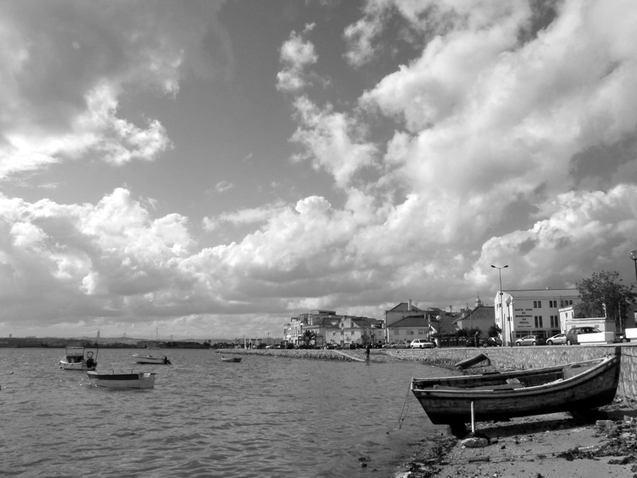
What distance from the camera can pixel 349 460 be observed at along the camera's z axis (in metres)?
18.5

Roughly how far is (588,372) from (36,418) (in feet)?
93.0

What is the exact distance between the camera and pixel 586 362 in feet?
72.5

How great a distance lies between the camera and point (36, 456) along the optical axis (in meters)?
19.7

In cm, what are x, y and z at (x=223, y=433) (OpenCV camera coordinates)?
(-443, 903, 2377)

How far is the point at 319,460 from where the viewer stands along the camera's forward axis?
18750mm

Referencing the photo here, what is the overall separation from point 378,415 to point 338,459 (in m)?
10.1

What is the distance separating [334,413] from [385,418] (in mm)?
3531

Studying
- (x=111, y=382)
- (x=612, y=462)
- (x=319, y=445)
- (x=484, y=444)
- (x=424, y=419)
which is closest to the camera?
(x=612, y=462)

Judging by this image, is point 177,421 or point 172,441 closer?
point 172,441

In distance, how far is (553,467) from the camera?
44.1 feet

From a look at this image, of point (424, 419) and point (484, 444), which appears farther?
point (424, 419)

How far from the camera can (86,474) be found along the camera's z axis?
17.1 meters

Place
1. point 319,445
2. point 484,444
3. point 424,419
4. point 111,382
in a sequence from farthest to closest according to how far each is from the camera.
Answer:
point 111,382, point 424,419, point 319,445, point 484,444

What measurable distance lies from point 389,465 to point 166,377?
4802 centimetres

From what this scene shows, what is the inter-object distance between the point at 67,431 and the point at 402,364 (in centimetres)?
5751

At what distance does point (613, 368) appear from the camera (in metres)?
19.3

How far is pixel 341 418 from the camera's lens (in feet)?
91.2

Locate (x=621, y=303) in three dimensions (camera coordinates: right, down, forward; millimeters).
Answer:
(41400, 8758, 69812)

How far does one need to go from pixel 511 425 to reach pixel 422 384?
387 centimetres

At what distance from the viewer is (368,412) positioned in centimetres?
2945

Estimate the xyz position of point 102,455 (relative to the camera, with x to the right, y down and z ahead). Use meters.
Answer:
(-8.34, 8.37, 19.77)
